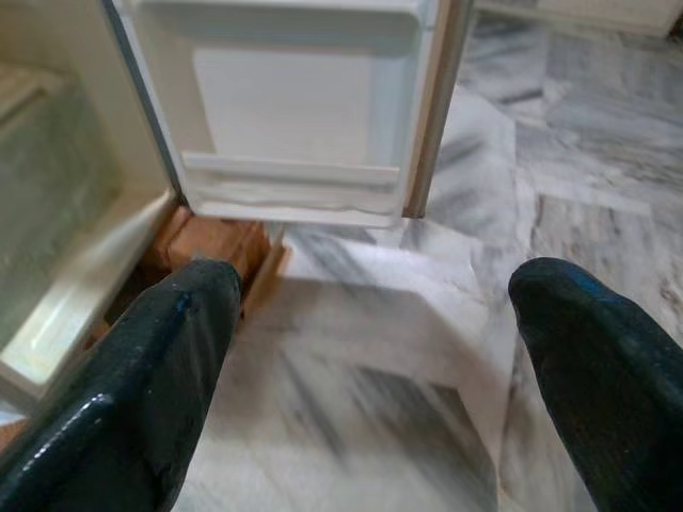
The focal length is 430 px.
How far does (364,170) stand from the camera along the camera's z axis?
2.024ft

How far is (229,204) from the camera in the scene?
0.739m

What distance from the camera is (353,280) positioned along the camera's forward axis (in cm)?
100.1

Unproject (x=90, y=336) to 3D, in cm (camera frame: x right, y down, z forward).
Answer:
(-39.0, 13.1, 67.4)

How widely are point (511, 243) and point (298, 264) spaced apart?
20.98 inches

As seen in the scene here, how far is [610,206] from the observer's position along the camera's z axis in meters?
1.194

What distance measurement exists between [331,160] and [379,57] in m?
0.175

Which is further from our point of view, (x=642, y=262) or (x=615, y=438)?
(x=642, y=262)

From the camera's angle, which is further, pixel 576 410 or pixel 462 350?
pixel 462 350

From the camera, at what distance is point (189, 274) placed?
8.7 cm

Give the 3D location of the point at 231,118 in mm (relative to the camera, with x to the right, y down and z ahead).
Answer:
(-159, -192, 627)

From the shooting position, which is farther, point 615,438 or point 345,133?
point 345,133

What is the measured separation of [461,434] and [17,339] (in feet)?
2.439

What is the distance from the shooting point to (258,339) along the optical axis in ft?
2.967

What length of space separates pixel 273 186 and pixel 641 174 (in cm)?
117.7

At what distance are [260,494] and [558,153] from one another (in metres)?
1.231

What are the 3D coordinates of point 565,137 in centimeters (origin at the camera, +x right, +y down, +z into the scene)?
(71.6, -36.8, 138.8)

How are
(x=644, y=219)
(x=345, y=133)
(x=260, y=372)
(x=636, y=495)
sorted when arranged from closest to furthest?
(x=636, y=495) < (x=345, y=133) < (x=260, y=372) < (x=644, y=219)

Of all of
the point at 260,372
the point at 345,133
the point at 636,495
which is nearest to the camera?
the point at 636,495

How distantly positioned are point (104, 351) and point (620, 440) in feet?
0.258

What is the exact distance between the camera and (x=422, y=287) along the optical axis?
995 mm

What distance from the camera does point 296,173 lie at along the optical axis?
644 mm

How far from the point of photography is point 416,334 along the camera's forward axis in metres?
0.924
